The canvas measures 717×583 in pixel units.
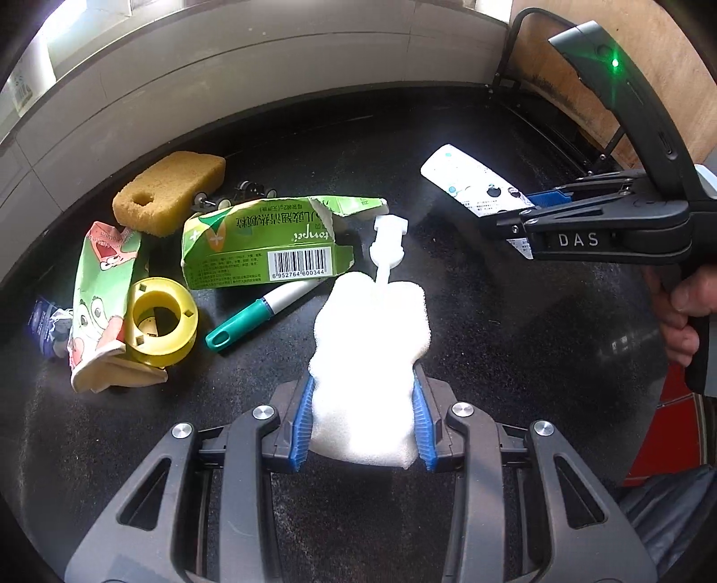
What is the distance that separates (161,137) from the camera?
193 millimetres

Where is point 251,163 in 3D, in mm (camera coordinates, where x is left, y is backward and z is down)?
(110, -244, -129)

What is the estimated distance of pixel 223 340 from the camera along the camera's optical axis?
6.11 inches

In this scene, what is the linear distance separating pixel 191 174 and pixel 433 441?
240 millimetres

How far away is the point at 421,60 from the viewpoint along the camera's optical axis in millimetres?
266

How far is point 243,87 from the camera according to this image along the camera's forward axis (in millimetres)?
203

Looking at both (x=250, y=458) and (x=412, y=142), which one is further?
(x=412, y=142)

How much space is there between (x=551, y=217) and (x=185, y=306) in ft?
0.70

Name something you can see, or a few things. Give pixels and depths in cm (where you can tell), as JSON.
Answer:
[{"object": "tan sponge", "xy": [170, 191], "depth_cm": 16.0}, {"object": "torn green carton", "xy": [265, 251], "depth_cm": 16.4}, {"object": "snack wrapper", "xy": [103, 287]}, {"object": "yellow tape spool", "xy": [159, 319], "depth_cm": 16.1}, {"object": "teal-capped pen", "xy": [256, 314], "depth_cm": 16.1}, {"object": "black table", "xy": [516, 359], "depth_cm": 17.6}]

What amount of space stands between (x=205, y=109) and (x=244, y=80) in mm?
48

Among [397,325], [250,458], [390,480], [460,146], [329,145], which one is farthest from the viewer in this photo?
[460,146]

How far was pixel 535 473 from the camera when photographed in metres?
0.05

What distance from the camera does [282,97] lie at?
239 millimetres

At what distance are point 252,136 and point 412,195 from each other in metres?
0.18

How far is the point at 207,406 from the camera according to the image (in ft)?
0.47

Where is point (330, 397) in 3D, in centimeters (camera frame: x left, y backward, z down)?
(1.1, -9.6, 4.0)

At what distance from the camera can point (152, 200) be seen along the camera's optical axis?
6.02 inches

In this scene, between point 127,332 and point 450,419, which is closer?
point 450,419
